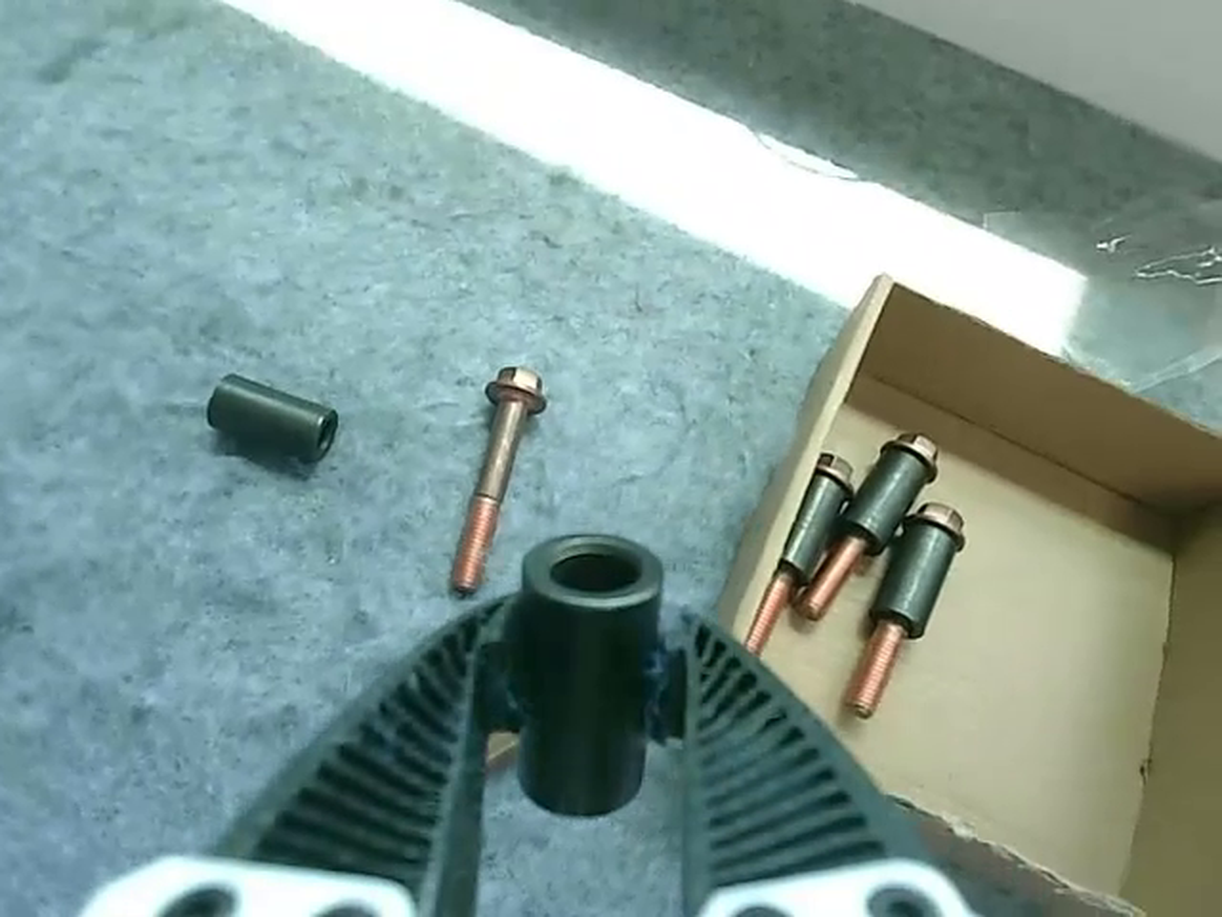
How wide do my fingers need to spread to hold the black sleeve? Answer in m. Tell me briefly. My estimate is 0.020 metres.
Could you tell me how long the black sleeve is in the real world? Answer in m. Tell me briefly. My estimate is 0.038 metres.
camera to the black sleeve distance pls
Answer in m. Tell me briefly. 0.112 metres from the camera.
